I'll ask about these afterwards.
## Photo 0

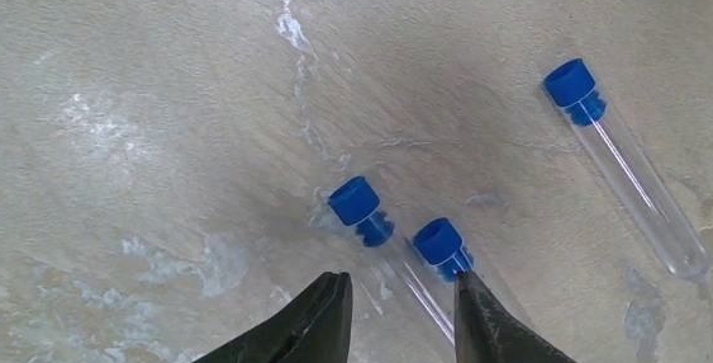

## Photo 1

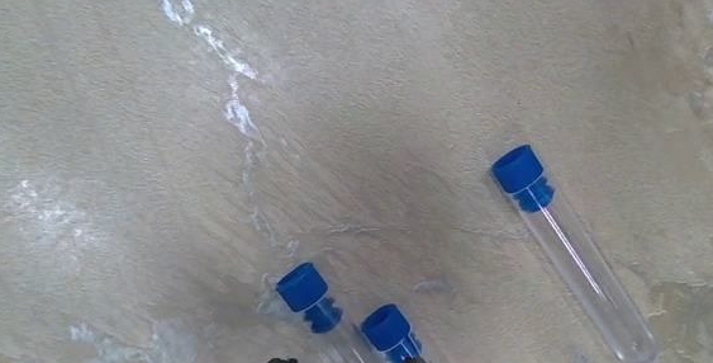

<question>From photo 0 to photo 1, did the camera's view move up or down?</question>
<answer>Up.</answer>
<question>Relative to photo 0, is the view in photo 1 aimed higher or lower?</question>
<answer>Higher.</answer>
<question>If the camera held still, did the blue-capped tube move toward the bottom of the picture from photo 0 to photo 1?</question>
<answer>Yes.</answer>
